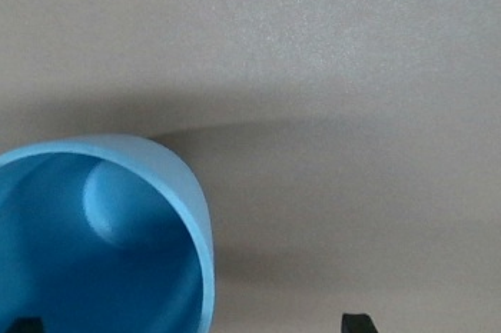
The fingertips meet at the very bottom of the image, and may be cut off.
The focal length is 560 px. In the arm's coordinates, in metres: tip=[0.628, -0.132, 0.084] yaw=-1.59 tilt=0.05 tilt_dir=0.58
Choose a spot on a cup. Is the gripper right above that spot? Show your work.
Cup: at (80, 233)
Spot straight below the gripper: (193, 330)
Offset right in the image ≈ -0.057 m
Offset up in the image ≈ 0.007 m
Image right, in the arm's axes = (cos(yaw), sin(yaw)) = (cos(-1.59), sin(-1.59)) = (-0.019, -1.000)
Image up, in the arm's axes = (-sin(yaw), cos(yaw)) = (1.000, -0.019)
Move = offset right * image right + offset up * image up = -0.057 * (-0.019, -1.000) + 0.007 * (1.000, -0.019) = (0.008, 0.057) m
New position = tip + move = (0.628, -0.132) + (0.008, 0.057) = (0.636, -0.075) m
Length of the move = sqrt(0.008^2 + 0.057^2) = 0.058 m
Lined up (within 0.02 m)? 0.058 >= 0.02, so no
